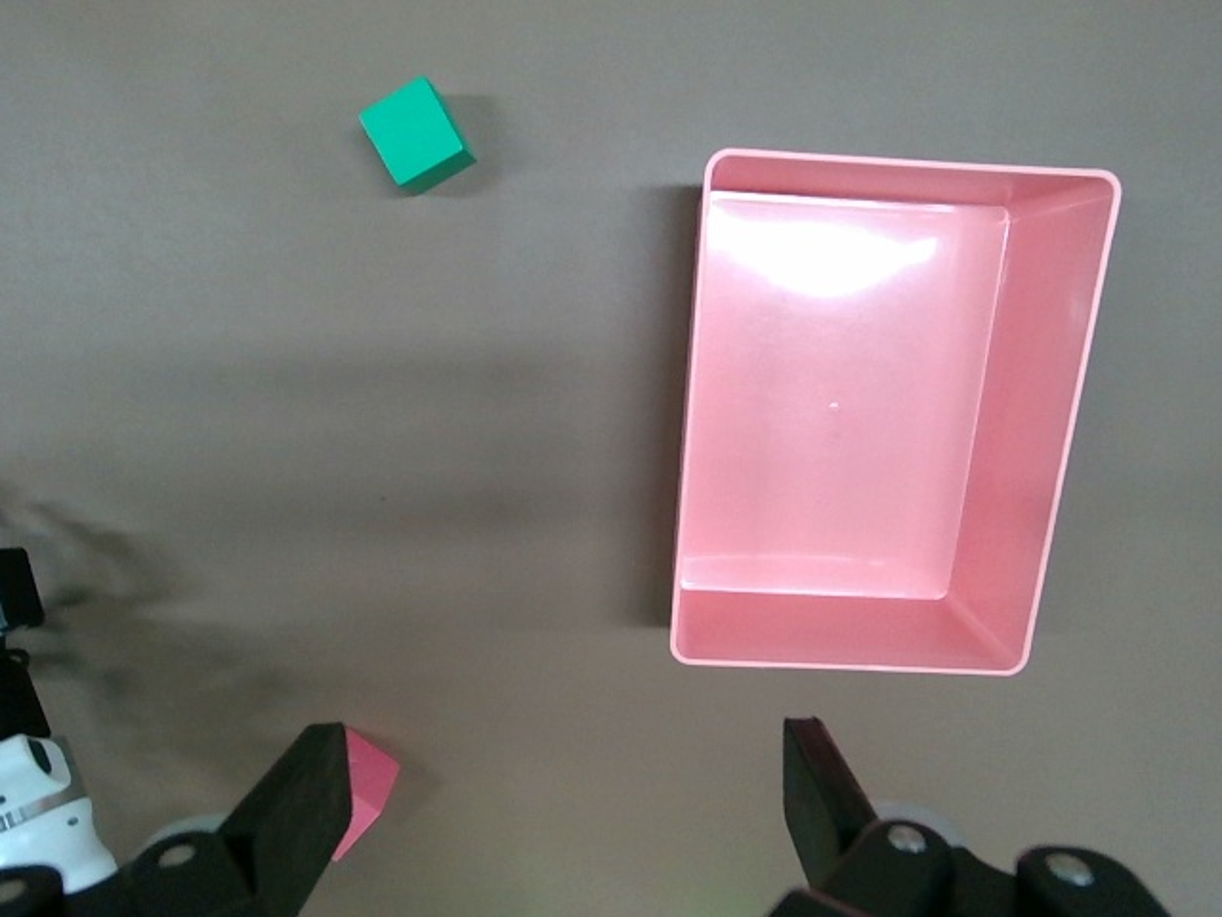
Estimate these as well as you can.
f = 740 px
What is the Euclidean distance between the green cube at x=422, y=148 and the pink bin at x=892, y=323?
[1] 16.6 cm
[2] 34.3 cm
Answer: 2
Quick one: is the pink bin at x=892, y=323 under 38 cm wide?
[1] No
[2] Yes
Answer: 2
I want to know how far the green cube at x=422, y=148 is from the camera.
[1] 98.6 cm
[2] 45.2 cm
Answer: 2
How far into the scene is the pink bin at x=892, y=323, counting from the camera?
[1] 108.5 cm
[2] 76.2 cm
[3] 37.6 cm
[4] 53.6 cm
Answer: 4
